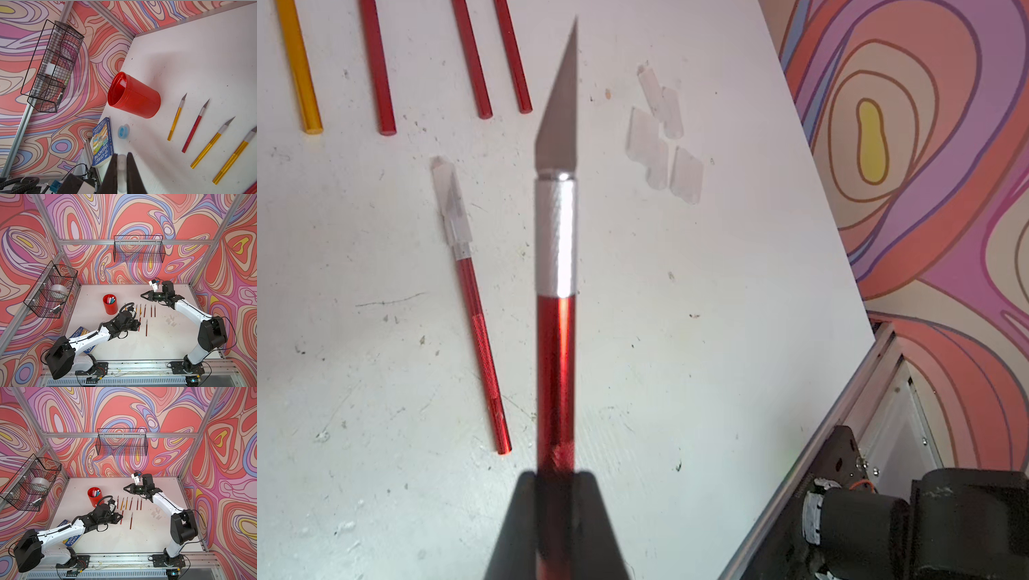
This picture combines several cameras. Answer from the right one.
**Quick one: pixel (726, 383) nearer the lens than pixel (308, 436)?**
No.

**Quick one: pixel (501, 463) nearer the lens than pixel (900, 526)?**
Yes.

**Quick one: pixel (460, 211) nearer the lens than pixel (750, 556)?**
Yes.

**From the camera, how far is the loose caps @ (645, 146)? In m, please.**
0.354

